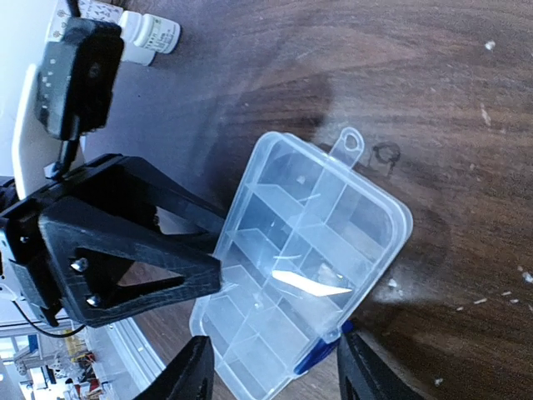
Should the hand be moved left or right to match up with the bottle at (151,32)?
left

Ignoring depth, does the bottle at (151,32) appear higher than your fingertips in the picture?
yes

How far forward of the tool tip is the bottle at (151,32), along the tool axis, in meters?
0.160

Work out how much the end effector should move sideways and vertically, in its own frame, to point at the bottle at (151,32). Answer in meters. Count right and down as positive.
[-0.098, -0.133]

